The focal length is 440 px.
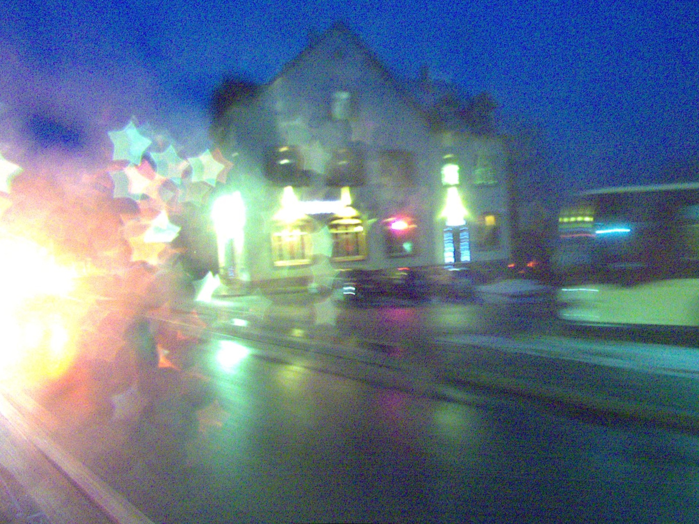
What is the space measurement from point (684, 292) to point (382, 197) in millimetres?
19202

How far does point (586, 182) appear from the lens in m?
9.13

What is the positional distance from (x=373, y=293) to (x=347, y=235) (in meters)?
7.53

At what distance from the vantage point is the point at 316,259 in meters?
24.8

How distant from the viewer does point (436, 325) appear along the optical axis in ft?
32.7

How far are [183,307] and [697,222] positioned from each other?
44.8ft

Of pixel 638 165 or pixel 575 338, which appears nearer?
pixel 575 338

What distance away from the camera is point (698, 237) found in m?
8.20

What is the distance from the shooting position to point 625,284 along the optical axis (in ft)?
28.1

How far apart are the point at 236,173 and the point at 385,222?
9.28m

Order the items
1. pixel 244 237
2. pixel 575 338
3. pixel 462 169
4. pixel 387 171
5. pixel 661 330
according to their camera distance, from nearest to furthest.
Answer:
pixel 575 338
pixel 661 330
pixel 244 237
pixel 387 171
pixel 462 169

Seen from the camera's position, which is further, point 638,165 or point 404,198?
point 404,198

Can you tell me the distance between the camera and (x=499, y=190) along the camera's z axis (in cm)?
3064

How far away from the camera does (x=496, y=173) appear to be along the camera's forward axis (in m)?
30.5

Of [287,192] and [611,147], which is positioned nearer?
[611,147]

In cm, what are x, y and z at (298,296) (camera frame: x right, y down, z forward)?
(-248, 164, 2120)

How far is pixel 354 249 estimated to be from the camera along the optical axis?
25.9 m

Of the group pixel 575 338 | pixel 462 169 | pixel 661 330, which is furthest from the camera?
pixel 462 169

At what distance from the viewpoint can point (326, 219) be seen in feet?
81.9

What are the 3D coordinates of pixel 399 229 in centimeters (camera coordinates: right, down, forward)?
(309, -193, 2712)

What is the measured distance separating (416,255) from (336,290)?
370 inches

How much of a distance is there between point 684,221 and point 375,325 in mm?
6367

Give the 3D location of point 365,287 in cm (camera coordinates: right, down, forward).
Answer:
(70, 109, 1880)
